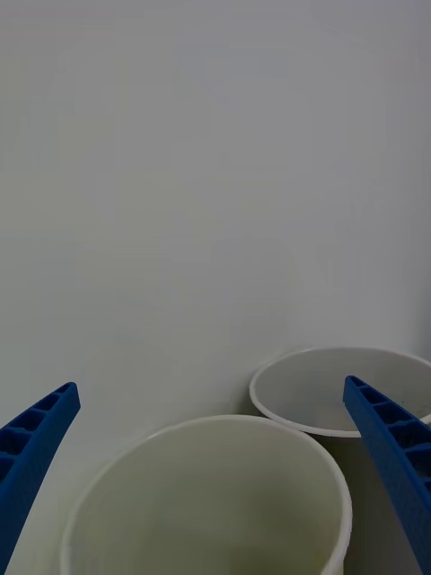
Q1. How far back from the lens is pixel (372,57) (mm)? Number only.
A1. 571

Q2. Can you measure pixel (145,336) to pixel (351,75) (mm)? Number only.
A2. 509

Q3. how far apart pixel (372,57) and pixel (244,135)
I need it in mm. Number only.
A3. 334

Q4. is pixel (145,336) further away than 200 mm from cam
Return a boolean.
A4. True

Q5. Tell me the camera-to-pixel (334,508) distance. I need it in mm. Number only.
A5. 250

